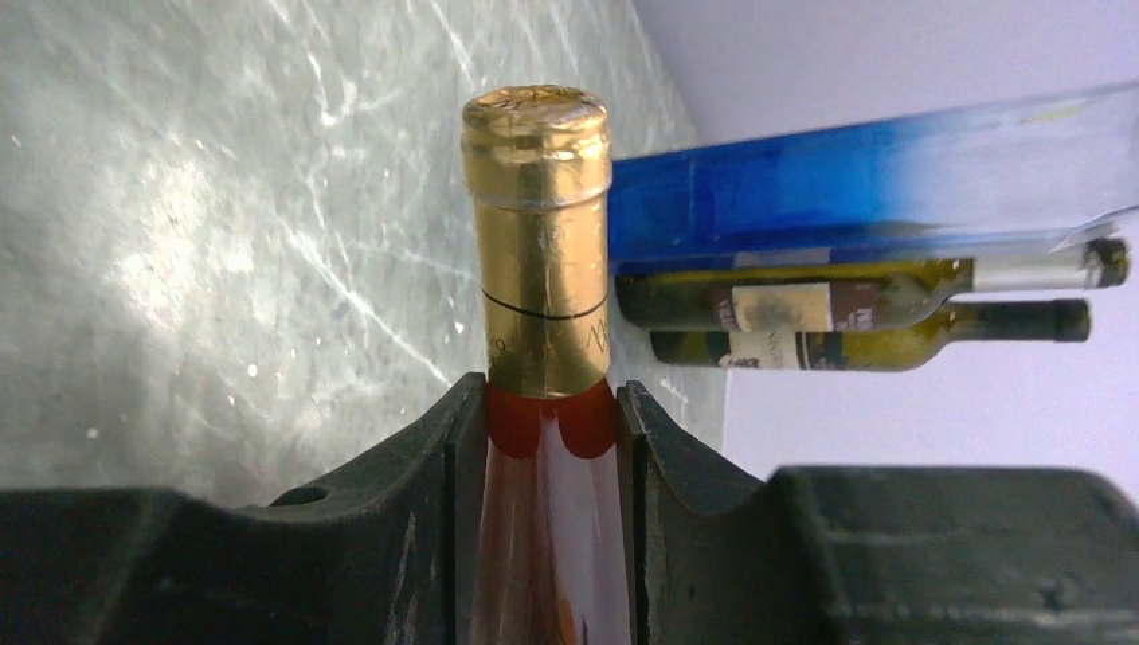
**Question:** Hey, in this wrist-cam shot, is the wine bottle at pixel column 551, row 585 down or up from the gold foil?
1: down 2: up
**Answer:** 1: down

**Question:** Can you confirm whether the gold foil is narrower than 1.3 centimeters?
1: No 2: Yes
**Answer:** 1: No

